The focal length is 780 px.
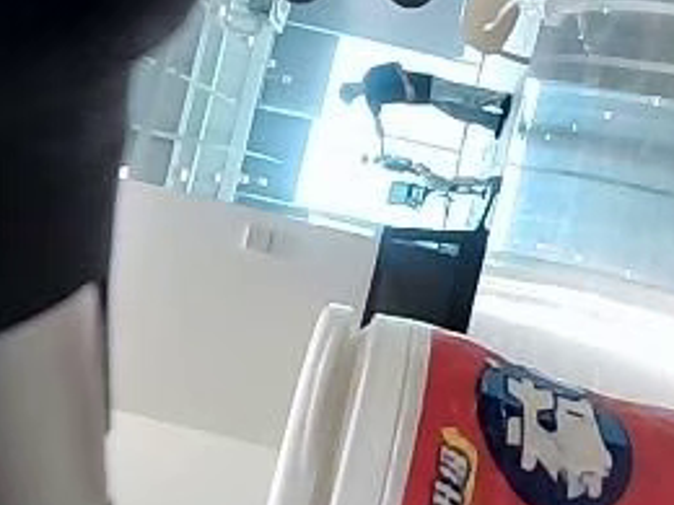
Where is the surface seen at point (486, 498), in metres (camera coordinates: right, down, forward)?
(0.022, 0.036, 0.123)

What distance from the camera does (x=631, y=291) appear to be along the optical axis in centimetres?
26.6

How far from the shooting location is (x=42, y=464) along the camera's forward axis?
7.2cm

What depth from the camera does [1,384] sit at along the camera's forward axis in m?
0.066

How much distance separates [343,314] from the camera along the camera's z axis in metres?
0.135

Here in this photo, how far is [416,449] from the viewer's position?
123 mm

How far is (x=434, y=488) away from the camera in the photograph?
121 millimetres

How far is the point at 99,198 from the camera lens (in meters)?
0.065

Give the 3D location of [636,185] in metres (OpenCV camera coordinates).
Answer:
(0.102, -0.024, 0.274)

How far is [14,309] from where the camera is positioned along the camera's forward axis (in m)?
0.063

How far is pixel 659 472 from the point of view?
13.5 centimetres
